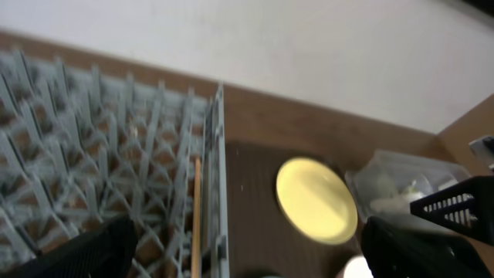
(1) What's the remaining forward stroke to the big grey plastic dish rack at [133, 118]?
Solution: About 37 cm along the axis.
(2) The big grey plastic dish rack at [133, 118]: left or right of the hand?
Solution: I'm going with left.
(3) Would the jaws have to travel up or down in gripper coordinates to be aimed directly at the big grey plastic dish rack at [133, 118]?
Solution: You'd move down.
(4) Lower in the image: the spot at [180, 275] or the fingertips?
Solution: In the image, the spot at [180, 275] appears lower than the fingertips.
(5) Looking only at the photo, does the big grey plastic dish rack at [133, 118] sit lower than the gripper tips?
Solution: No.
